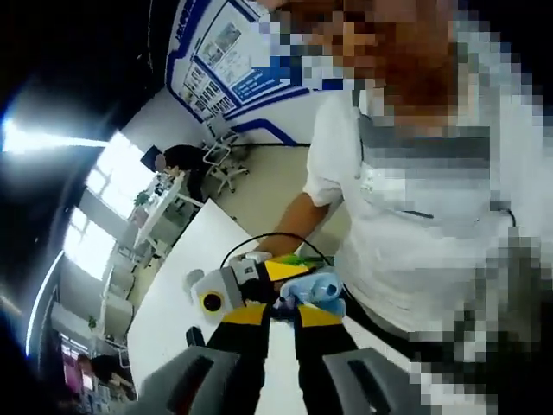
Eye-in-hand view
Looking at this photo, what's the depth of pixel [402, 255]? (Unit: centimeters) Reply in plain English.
That's 24 centimeters.
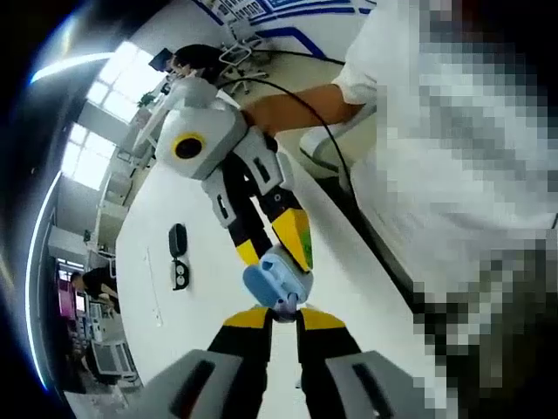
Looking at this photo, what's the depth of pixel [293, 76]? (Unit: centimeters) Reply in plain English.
That's 161 centimeters.
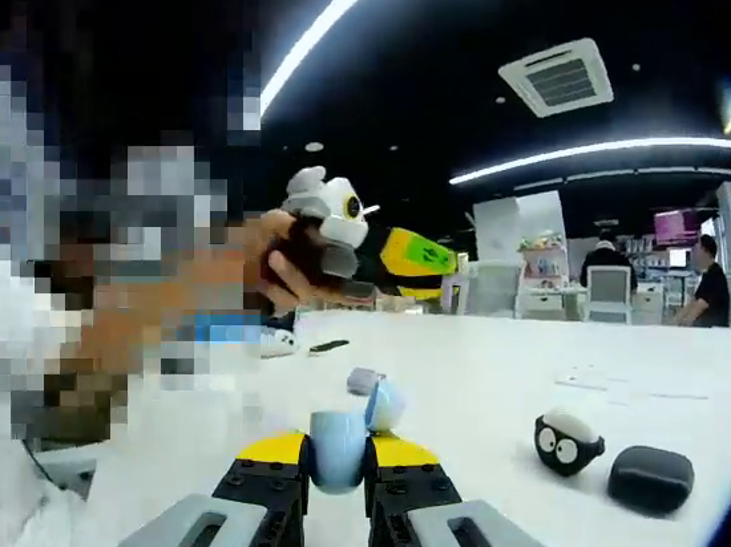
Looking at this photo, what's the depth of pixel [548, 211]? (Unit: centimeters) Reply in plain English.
That's 331 centimeters.
